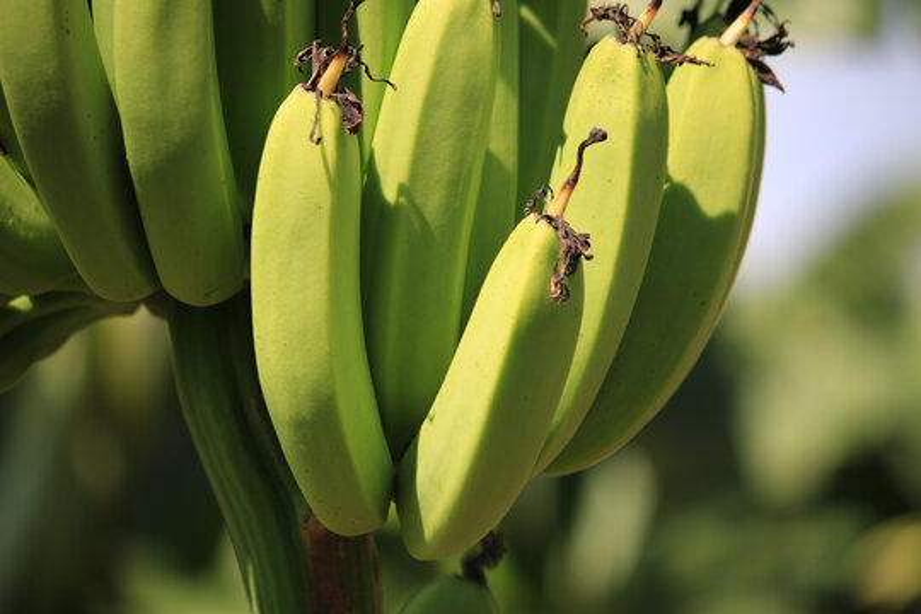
Input: Check whether the distance from the camera to the dried flower remnant on banana tip at pixel (561,227) exceeds 0.89m.
Output: No.
Input: How far is the green banana at pixel (611,208) from me, looking through this camera (meters)? Leave out the unit.
Output: 0.54
Input: Work out how far the surface at (72,225) is from the camera's viewpoint. (Unit: meters) Leave out the unit.
Output: 0.55
Input: For this image, determine the depth of the surface at (456,229). (Unit: meters) Leave out the unit.
Output: 0.54
Input: How far does the surface at (362,425) lie from the point of view of this shot (meters)? Leave out the unit.
Output: 0.53
